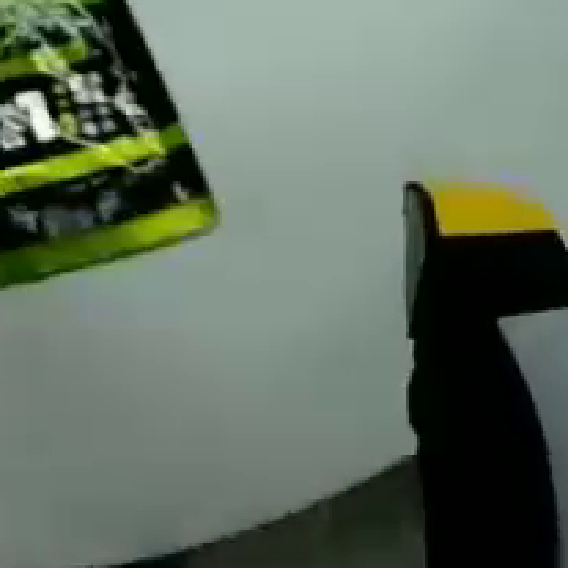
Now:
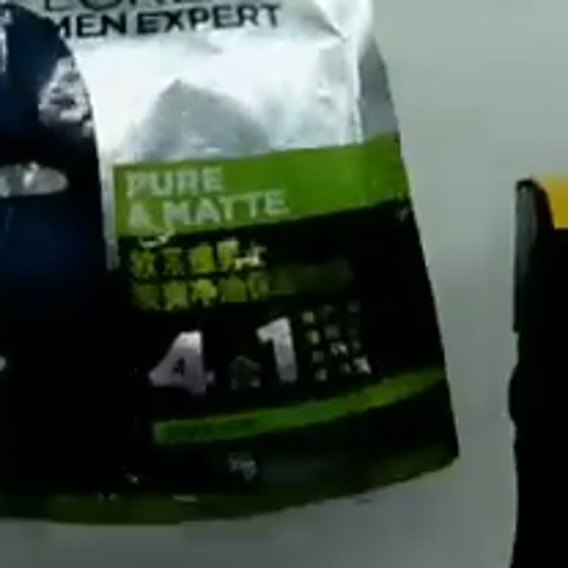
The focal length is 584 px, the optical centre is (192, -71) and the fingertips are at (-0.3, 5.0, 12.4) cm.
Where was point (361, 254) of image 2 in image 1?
[92, 32]
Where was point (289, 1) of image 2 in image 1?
out of view
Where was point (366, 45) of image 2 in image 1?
out of view
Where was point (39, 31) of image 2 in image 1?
out of view
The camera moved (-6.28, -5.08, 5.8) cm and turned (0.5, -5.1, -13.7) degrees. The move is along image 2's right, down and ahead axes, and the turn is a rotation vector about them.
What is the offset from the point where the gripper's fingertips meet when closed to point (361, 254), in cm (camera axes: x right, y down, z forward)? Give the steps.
Match in image 1: (92, 32)
Lens distortion: too large to triangulate
Estimated depth ≈ 12.0 cm
Right of the camera ≈ 4.1 cm
Down from the camera ≈ 7.8 cm
Offset = (right, down, depth) − fingertips = (4.1, 7.8, 12.0) − (-0.3, 5.0, 12.4) = (4.4, 2.8, -0.4) cm
Between the fingers? no
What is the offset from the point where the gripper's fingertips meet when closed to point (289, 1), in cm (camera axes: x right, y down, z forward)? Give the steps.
Match in image 1: out of view, so can't triangulate
Estimated depth ≈ 16.1 cm
Right of the camera = (x − centre x) × depth ÷ focal length = (289 − 192) × 16.1 ÷ 584 = 2.7 cm
Down from the camera = (y − centre y) × depth ÷ focal length = (1 − (-71)) × 16.1 ÷ 584 = 2.0 cm
Offset = (right, down, depth) − fingertips = (2.7, 2.0, 16.1) − (-0.3, 5.0, 12.4) = (3.0, -3.0, 3.7) cm
Between the fingers? no
